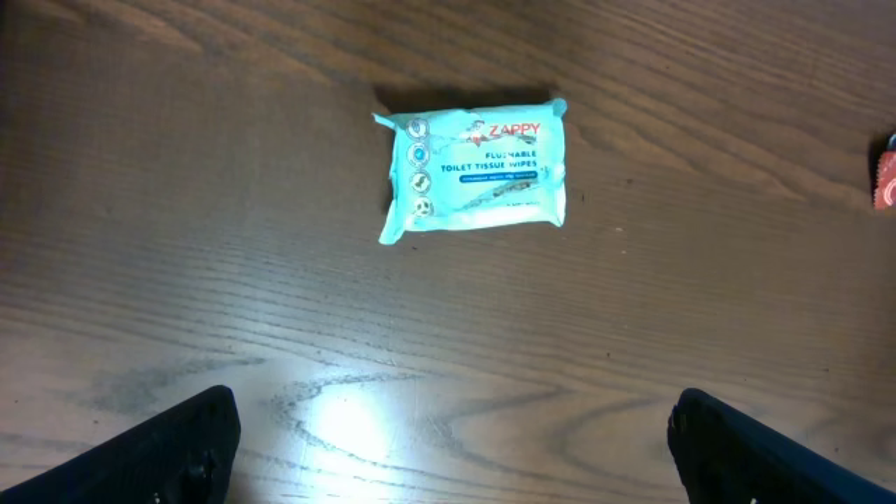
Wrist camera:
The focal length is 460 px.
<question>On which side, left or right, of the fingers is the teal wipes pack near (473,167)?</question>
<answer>right</answer>
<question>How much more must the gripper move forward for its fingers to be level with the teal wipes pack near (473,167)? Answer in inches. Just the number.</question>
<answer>7.8</answer>
